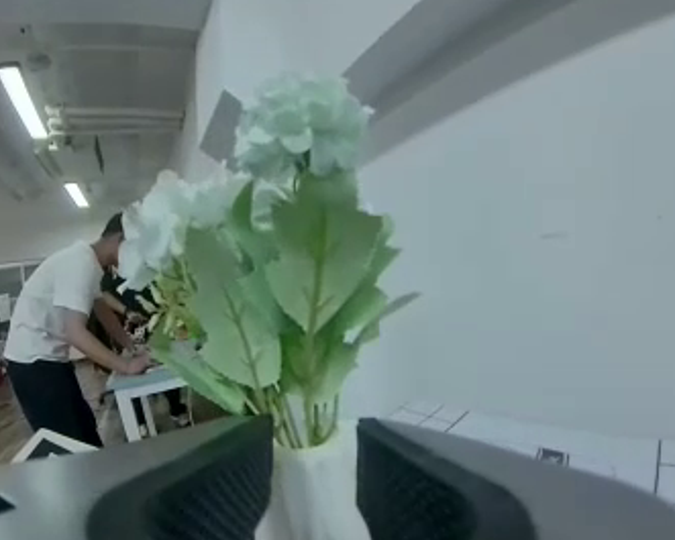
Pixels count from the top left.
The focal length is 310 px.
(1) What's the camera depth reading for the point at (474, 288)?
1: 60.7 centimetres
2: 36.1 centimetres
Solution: 1
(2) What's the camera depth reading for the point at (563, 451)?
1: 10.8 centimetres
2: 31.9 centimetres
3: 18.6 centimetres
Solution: 2
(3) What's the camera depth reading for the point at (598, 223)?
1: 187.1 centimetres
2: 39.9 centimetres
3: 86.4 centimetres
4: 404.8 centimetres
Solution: 2
